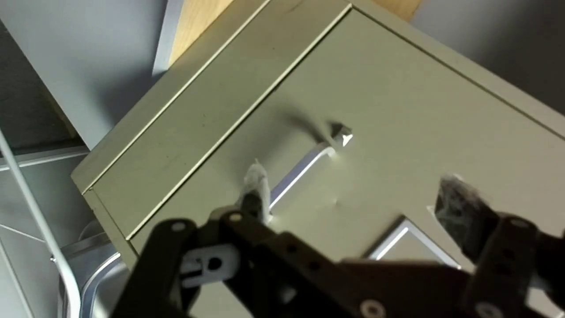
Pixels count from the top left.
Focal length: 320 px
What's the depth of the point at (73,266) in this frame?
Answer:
542 mm
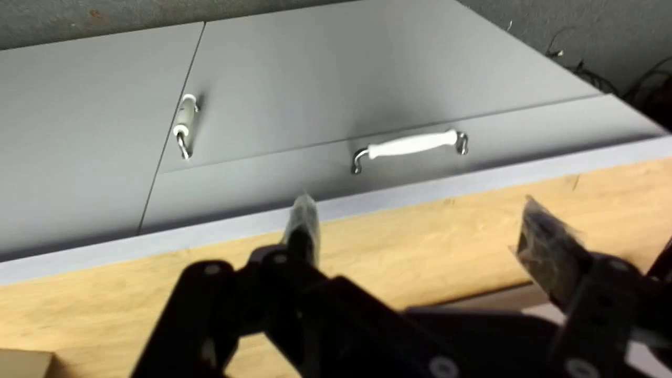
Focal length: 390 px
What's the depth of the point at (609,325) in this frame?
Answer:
83 mm
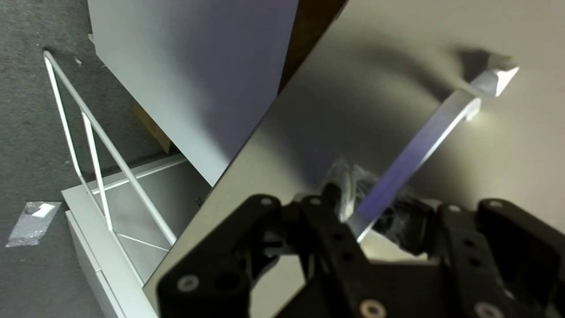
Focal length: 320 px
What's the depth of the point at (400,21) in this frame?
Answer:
194 mm
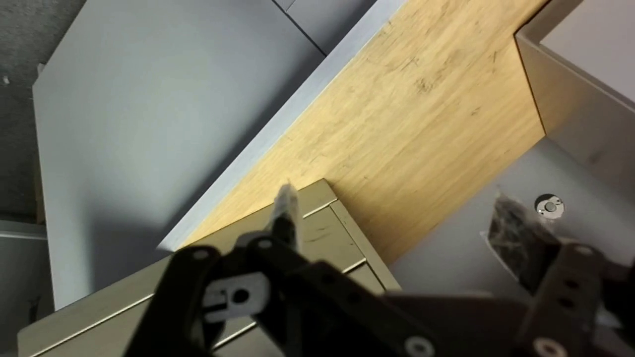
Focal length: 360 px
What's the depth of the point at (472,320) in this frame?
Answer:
87 mm
